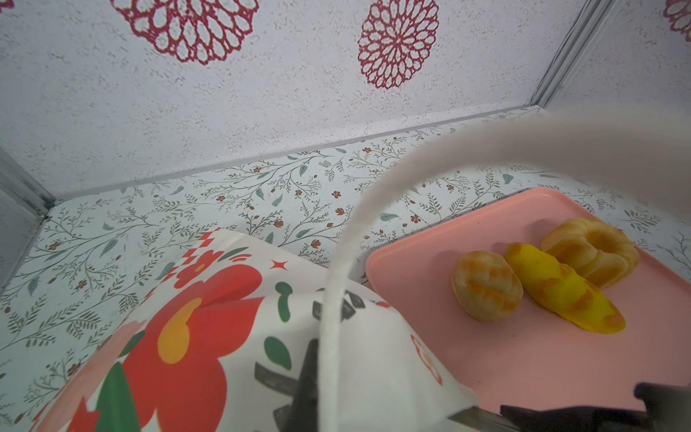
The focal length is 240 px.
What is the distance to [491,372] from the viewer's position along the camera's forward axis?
263 millimetres

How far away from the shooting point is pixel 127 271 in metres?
0.36

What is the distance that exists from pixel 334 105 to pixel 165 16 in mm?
314

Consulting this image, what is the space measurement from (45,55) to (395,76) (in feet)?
1.93

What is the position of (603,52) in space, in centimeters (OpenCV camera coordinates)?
(63.2, -34.2, 55.1)

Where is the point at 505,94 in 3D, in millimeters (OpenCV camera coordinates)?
(479, -298, 643)

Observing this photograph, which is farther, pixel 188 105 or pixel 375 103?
pixel 375 103

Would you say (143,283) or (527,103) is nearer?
(143,283)

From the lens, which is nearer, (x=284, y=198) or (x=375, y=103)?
(x=284, y=198)

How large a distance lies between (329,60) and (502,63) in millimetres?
434

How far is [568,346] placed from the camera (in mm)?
278

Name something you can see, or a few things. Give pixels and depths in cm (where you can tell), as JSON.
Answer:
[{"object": "paper bag", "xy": [209, 317]}, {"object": "pink tray", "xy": [430, 261], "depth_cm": 34.8}, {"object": "cord handle", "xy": [337, 261]}]

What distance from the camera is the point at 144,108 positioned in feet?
1.41

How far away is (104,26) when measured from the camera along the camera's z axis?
34.8 cm

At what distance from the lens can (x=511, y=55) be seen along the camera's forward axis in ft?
1.87

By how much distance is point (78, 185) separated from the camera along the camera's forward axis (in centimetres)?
48.6

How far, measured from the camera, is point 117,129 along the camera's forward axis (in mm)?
440

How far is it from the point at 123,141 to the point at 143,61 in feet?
0.50
